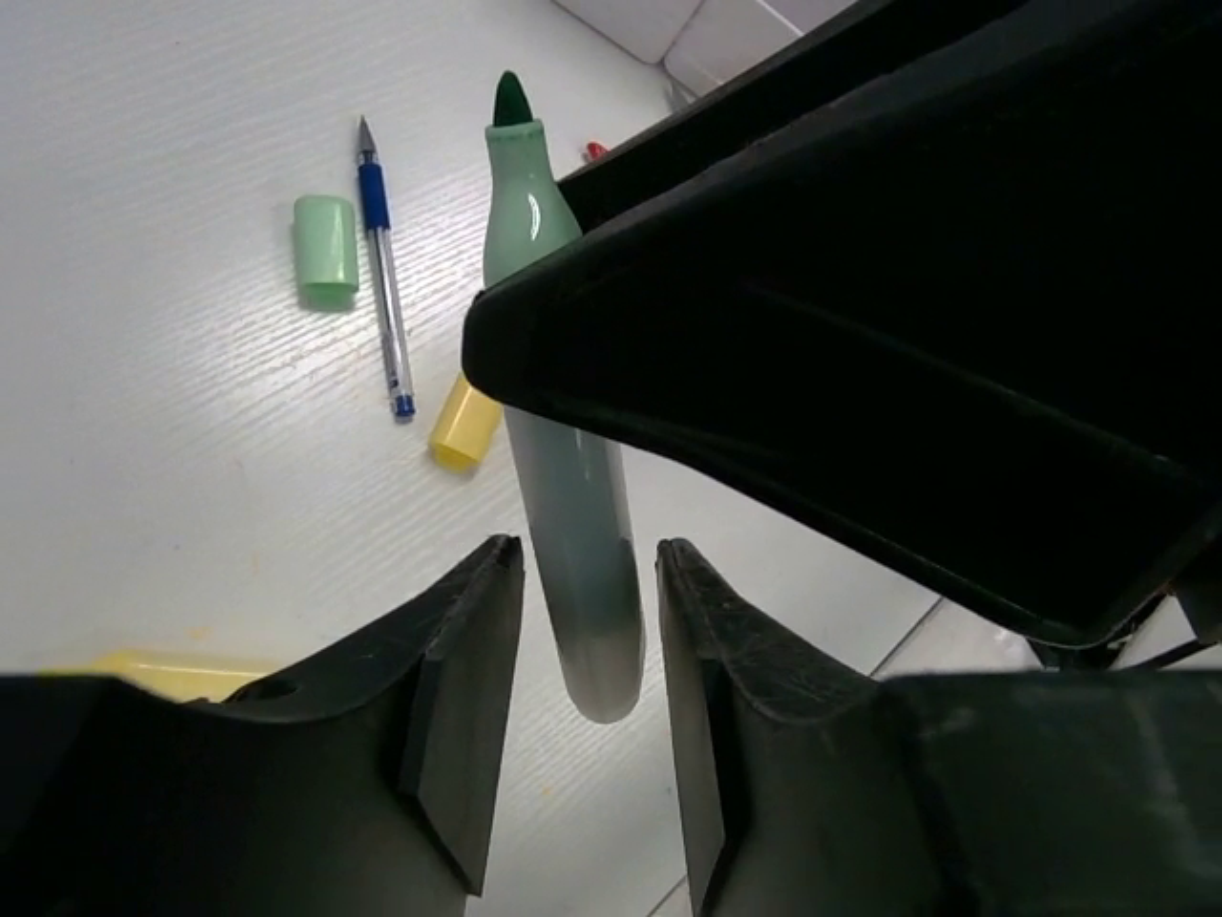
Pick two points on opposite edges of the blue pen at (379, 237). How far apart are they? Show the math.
True size ~ 13.7 cm
Edge pixels: (363, 119), (405, 421)
Size in the image = sqrt((405 - 363)**2 + (421 - 119)**2) = 305 px
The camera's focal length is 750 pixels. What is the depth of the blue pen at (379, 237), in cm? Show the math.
Depth = focal length * true size / size in the image = 750 * 13.7 / 305 = 33.7 cm
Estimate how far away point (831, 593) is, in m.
0.39
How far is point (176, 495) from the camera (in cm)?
28.1
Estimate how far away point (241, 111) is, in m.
0.31
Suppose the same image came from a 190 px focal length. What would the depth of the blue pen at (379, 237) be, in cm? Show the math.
Depth = focal length * true size / size in the image = 190 * 13.7 / 305 = 8.5 cm
